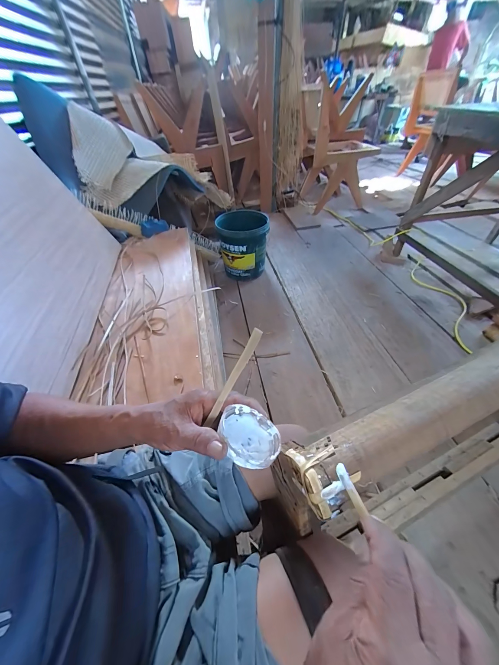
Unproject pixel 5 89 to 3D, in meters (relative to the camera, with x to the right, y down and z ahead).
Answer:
(-1.053, -1.047, 1.068)

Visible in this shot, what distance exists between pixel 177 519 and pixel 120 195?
1.418 metres

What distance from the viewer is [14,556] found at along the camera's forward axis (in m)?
0.183

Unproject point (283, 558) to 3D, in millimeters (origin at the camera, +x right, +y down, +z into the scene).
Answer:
(46, 310, 335)

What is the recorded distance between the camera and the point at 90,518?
0.240 m

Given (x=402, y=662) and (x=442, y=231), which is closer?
(x=402, y=662)

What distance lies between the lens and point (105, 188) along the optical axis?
1192mm

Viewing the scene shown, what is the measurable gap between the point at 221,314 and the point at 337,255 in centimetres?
93.1

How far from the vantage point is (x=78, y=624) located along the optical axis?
0.664 feet

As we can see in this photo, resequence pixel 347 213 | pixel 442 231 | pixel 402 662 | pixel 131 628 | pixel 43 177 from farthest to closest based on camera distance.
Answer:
pixel 347 213, pixel 442 231, pixel 43 177, pixel 131 628, pixel 402 662

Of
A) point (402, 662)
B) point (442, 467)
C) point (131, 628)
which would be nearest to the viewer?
point (402, 662)

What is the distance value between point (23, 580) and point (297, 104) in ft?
9.287

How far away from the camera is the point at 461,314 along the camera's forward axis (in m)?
1.213

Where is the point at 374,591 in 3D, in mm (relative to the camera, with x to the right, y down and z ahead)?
(68, 141, 133)

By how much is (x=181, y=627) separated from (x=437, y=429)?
0.346m

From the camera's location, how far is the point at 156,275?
3.419 feet

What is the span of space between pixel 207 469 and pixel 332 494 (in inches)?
10.02

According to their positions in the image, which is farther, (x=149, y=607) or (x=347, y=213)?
(x=347, y=213)

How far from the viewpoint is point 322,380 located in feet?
3.283

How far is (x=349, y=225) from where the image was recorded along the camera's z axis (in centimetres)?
208.5

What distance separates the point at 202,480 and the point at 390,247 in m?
1.886

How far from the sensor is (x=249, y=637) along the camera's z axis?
0.264 meters

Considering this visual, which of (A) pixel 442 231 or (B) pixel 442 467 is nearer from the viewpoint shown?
(B) pixel 442 467
